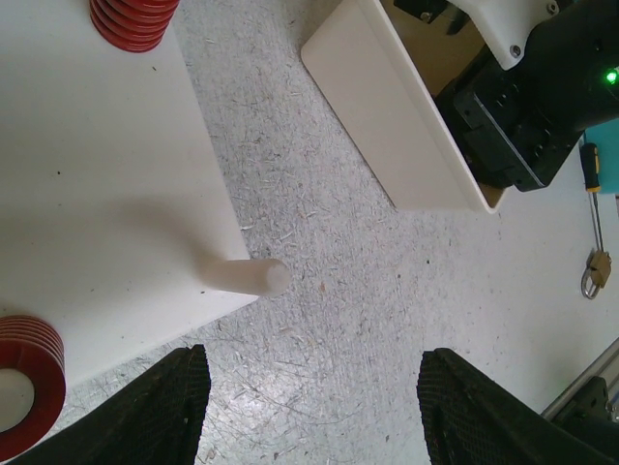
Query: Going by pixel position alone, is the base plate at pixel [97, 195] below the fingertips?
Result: No.
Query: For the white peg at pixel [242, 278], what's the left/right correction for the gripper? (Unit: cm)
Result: That's 2.8 cm to the left.
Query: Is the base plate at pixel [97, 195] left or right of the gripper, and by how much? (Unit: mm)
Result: Roughly 91 mm to the left.
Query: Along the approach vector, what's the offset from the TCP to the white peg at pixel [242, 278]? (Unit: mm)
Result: Estimated 47 mm.
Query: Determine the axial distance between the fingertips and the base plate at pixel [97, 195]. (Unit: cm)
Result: 7.3 cm more.
